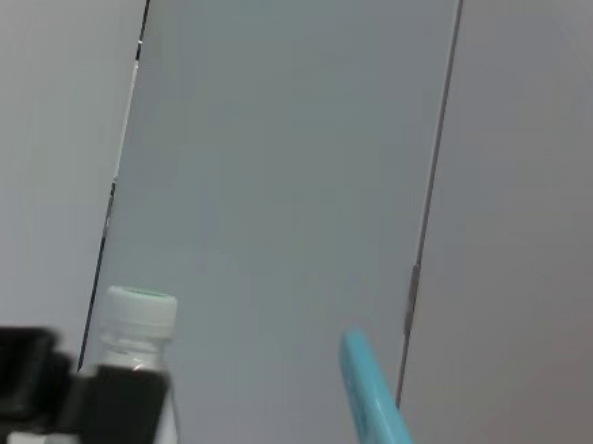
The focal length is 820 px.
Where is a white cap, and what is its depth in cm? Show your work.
Position in the image: (134, 312)
Edge pixels: (105, 308), (175, 318)
Apparent span = √((175 − 105)² + (318 − 308)²) = 71 px
Physical span ≈ 3.0 cm
Depth = focal length × physical span / apparent span = 820 × 3.0 / 71 = 34.6 cm
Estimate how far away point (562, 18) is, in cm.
51.8
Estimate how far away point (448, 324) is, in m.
0.540
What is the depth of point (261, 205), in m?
0.695
